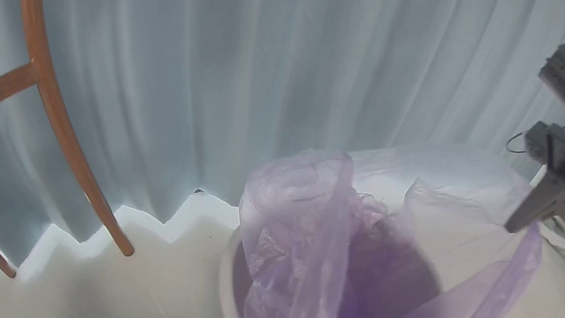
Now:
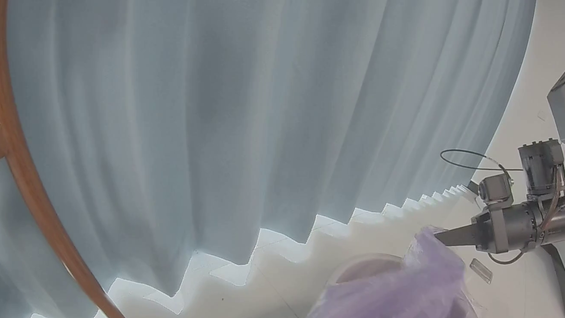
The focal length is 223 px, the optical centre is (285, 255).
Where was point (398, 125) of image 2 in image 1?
[432, 90]
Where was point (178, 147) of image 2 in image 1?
[178, 85]
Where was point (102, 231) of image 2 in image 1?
[111, 157]
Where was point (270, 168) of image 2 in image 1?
[277, 115]
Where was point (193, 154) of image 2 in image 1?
[194, 93]
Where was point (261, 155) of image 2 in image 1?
[251, 93]
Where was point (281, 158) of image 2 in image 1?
[288, 105]
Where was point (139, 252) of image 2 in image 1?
[137, 177]
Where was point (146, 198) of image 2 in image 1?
[140, 126]
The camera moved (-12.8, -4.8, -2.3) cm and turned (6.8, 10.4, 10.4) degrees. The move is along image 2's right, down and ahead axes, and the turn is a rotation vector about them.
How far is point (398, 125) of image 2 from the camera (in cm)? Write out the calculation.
In image 1: (432, 90)
Lens distortion: too large to triangulate
Estimated depth ≈ 61.1 cm
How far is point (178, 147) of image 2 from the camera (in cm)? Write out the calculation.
In image 1: (178, 85)
Lens distortion: too large to triangulate
Estimated depth ≈ 34.4 cm
